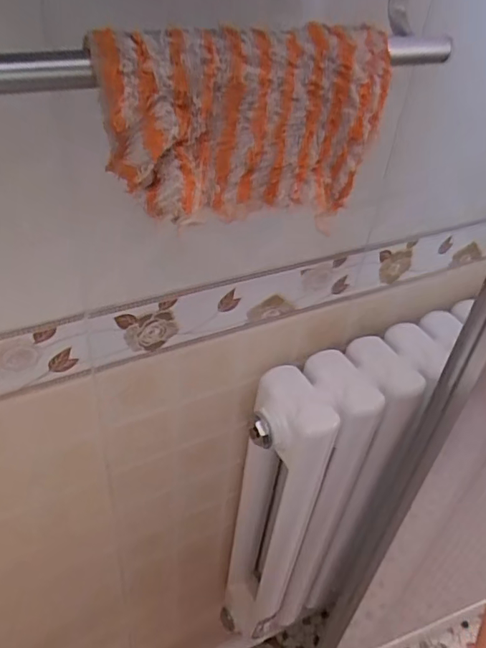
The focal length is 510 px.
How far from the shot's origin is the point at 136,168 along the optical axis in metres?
0.251

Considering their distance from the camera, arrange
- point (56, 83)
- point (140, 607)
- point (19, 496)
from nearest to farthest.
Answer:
point (56, 83) → point (19, 496) → point (140, 607)

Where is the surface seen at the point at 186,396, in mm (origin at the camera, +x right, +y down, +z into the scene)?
(-62, 78, 557)

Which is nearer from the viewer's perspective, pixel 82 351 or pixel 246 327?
pixel 82 351

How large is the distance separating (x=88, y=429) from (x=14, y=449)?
6.8 centimetres

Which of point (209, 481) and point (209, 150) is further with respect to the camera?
point (209, 481)

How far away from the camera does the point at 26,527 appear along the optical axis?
0.552 meters

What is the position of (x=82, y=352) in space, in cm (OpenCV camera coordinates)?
(-14.0, 2.5, 44.9)

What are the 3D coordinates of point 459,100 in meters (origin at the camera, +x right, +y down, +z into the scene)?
(0.229, -0.236, 0.545)

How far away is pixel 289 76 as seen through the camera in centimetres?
26.6

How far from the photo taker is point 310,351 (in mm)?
630

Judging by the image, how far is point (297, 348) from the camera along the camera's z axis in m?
0.613

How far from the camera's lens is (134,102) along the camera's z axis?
0.770 ft

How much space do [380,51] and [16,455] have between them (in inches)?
17.45

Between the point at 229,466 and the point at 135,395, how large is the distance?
0.222 meters

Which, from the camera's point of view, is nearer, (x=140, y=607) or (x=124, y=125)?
(x=124, y=125)

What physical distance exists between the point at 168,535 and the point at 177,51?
2.110 feet

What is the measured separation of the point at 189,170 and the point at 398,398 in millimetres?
385

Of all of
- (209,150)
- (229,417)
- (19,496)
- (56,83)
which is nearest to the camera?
(56,83)

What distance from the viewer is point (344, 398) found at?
0.543 m

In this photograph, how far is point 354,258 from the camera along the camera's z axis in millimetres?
562

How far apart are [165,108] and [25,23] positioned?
0.130 metres

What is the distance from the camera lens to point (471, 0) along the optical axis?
0.455 m
